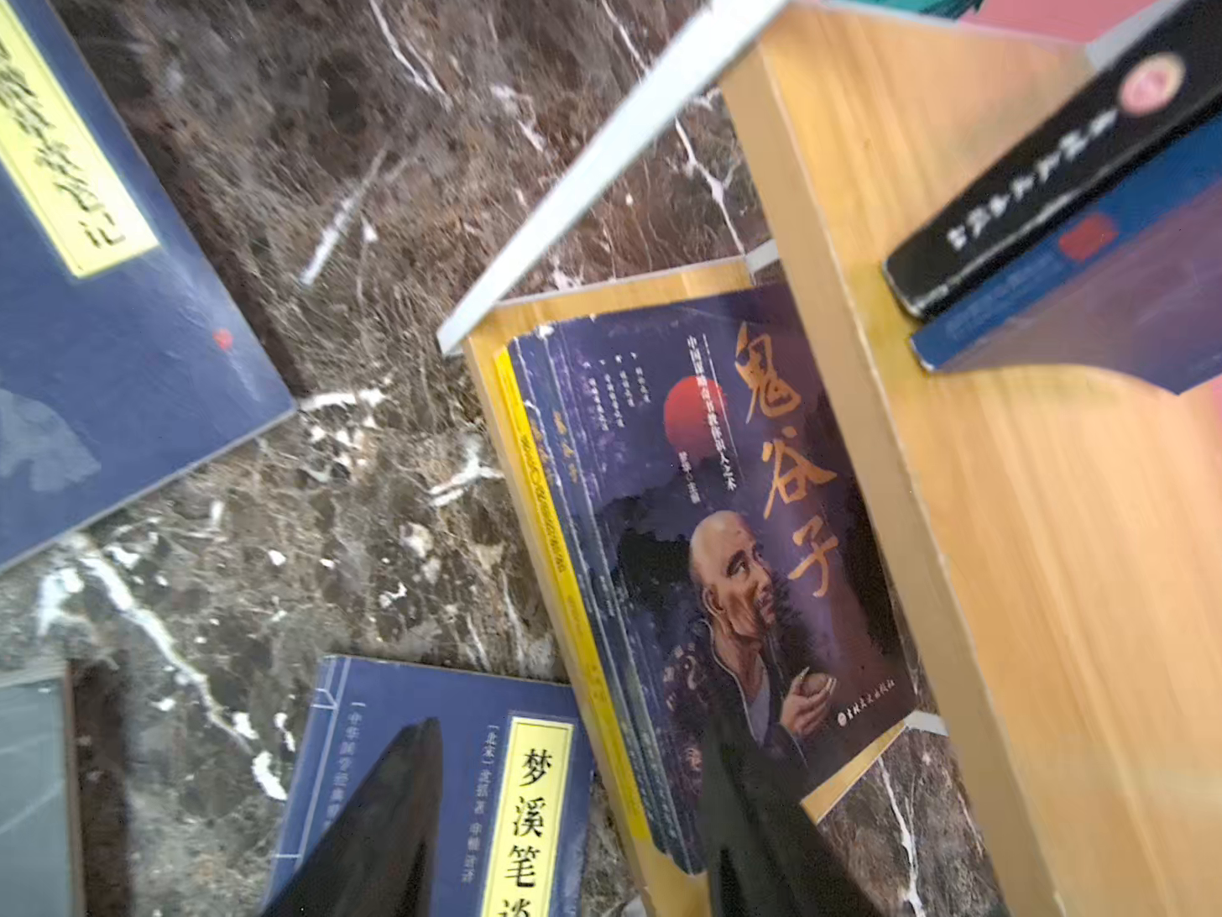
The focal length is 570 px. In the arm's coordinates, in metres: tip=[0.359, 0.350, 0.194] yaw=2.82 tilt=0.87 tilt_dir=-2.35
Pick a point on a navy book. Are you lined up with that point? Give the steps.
Navy book: pixel (18, 358)
Where the gripper would land if it went straight down: (369, 667)
Offset right in the picture ≈ -0.134 m
Offset up in the picture ≈ 0.104 m
Picture right, in the arm's axes = (cos(yaw), sin(yaw)) = (cos(2.82), sin(2.82)) = (-0.949, 0.316)
Picture up, in the arm's axes = (-sin(yaw), cos(yaw)) = (-0.316, -0.949)
Move = offset right × picture right + offset up × picture up = -0.134 × (-0.949, 0.316) + 0.104 × (-0.316, -0.949) = (0.094, -0.141) m
Goal = tip + move = (0.359, 0.350) + (0.094, -0.141) = (0.453, 0.209) m
Length of the move = √(0.094² + (-0.141)²) = 0.169 m
Lined up (within 0.02 m)? 0.169 ≥ 0.02, so no
